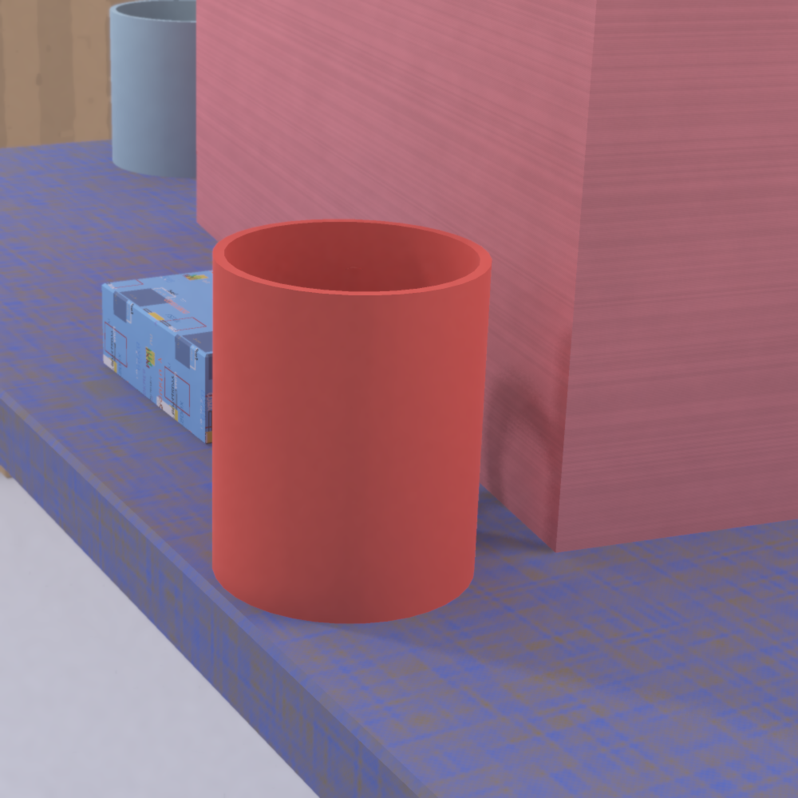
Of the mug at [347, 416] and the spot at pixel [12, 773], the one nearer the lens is the mug at [347, 416].
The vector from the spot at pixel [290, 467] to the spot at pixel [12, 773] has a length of 51 in.
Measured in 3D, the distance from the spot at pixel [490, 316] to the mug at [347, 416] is 4 in.
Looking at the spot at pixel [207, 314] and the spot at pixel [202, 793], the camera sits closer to the spot at pixel [207, 314].
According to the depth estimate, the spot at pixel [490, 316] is 21 in from the camera.
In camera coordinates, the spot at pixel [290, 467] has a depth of 18 in.
